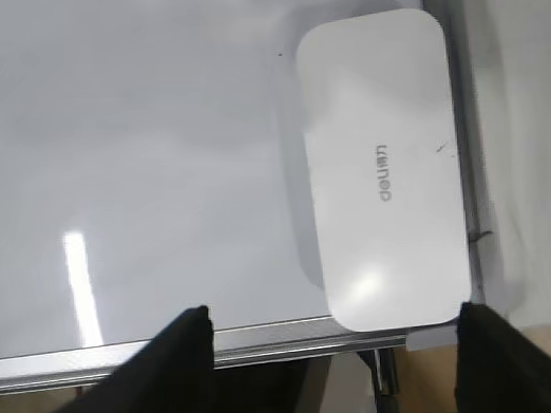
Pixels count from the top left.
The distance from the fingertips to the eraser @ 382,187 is 3.9 in.
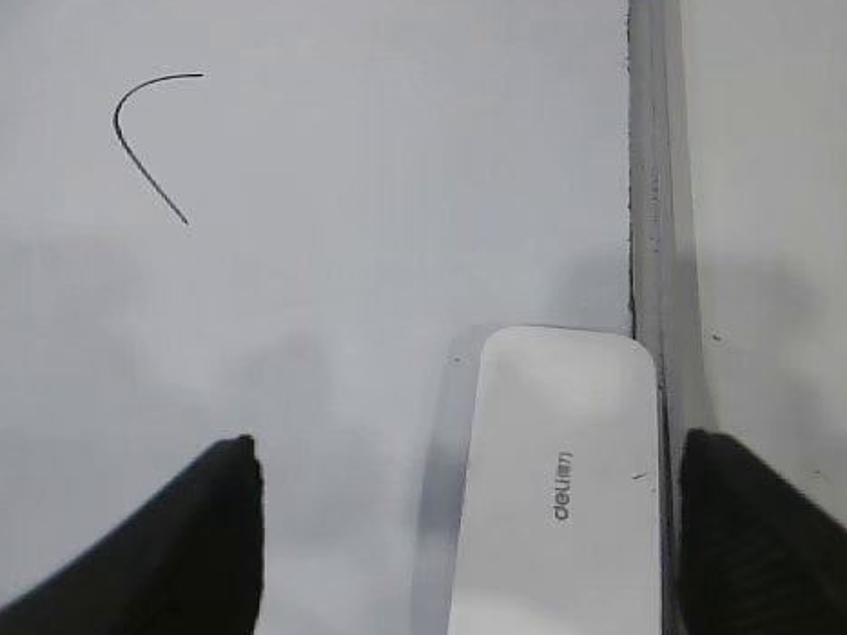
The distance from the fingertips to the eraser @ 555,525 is 6.1 in.
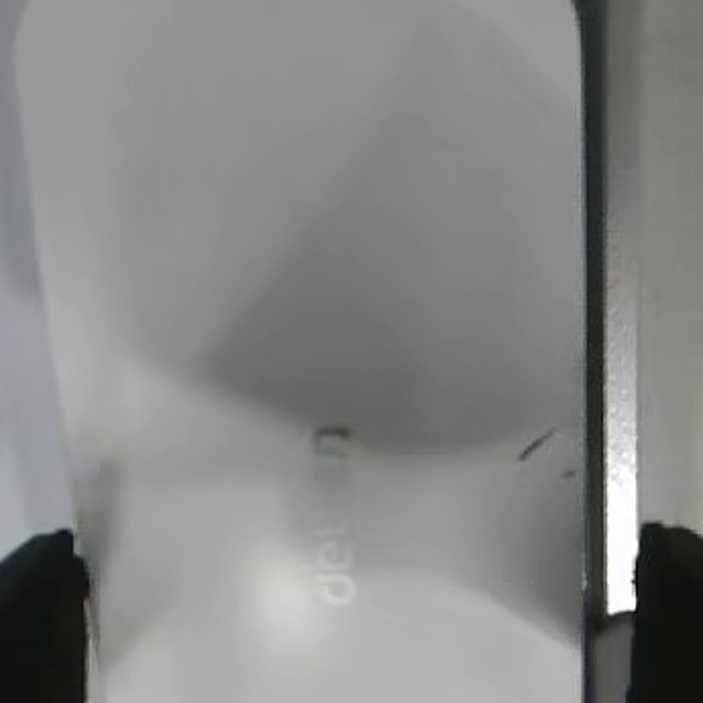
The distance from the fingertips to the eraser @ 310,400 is 1.0 in.
